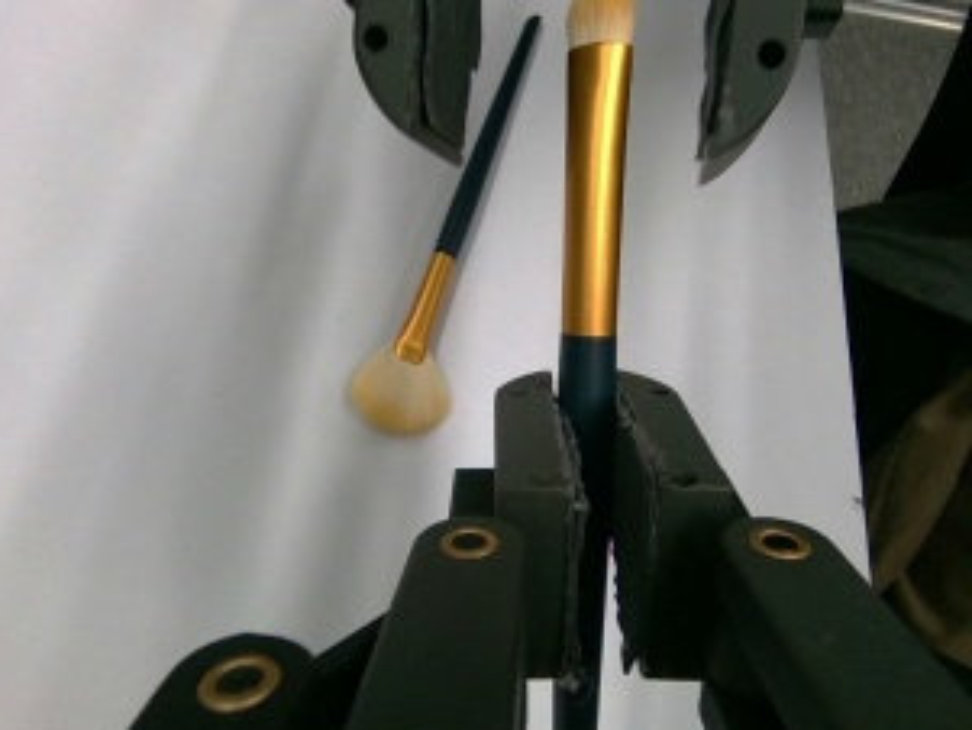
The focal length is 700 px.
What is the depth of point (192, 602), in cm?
17.3
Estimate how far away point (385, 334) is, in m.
0.205
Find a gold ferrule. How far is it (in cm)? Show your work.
Pixel: (602, 59)
Edge pixels: (591, 335), (601, 44)
Apparent size = √((601 - 591)² + (335 - 44)²) = 291 px
Physical size ≈ 3.7 cm
Depth = focal length · physical size / apparent size = 700 · 3.7 / 291 = 8.9 cm
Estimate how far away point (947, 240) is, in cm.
33.1
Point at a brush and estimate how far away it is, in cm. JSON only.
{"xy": [398, 389], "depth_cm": 19.1}
